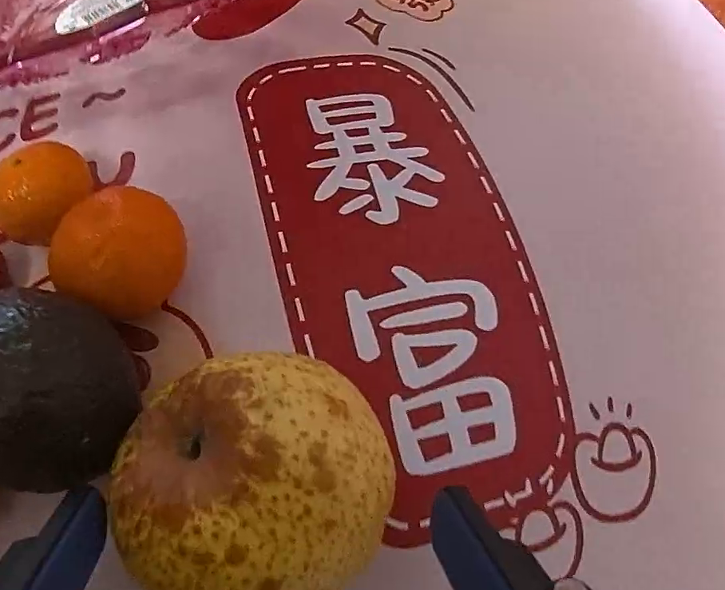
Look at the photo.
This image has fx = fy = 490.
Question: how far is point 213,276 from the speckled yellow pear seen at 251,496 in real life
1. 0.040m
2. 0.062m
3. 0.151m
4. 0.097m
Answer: 4

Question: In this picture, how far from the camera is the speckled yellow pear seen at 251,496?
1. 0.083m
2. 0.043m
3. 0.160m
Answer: 1

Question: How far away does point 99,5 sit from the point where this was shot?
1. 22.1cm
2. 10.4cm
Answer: 1

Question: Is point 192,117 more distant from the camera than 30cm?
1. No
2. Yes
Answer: 1

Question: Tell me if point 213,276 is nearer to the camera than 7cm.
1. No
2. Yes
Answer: 1

